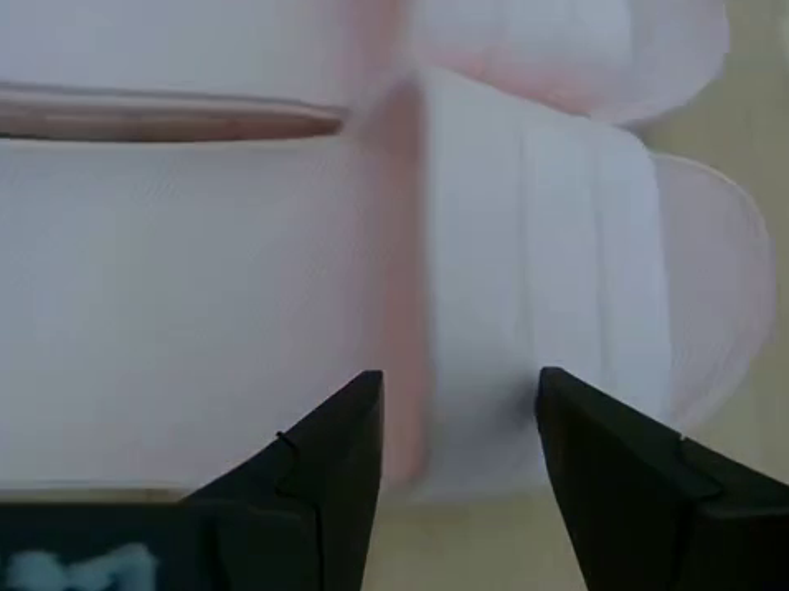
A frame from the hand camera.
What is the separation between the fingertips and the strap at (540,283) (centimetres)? 3.0
